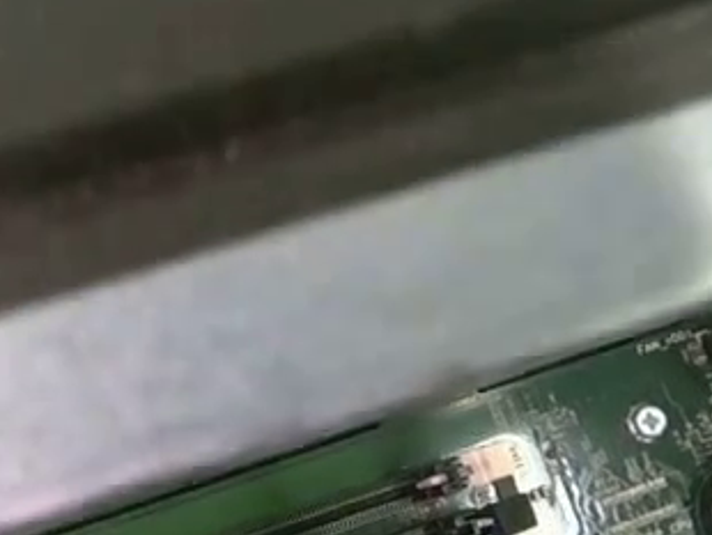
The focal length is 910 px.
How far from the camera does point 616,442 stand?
7.52 inches

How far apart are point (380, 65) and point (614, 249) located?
10 mm

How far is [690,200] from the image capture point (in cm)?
3.4

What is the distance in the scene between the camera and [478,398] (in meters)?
0.188

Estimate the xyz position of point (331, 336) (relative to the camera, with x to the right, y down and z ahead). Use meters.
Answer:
(-0.001, 0.002, 0.030)

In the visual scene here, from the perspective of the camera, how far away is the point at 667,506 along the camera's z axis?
0.189m

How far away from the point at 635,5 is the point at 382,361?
16mm

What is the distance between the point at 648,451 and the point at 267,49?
0.178 m

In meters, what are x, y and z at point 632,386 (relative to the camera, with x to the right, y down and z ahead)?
(0.056, 0.025, 0.195)

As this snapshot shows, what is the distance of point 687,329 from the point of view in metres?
0.201

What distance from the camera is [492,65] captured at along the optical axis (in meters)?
0.033

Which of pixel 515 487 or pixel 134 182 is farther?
pixel 515 487

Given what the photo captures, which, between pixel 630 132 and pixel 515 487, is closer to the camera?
pixel 630 132

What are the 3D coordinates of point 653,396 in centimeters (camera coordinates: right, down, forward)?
(6.1, 2.7, 19.5)

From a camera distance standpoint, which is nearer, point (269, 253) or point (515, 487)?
point (269, 253)

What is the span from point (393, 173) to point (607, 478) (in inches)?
6.72

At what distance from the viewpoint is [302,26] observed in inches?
1.25

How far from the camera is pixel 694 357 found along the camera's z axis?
20.0 cm

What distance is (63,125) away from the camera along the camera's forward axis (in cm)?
2.9

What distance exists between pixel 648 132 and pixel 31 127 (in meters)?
0.021
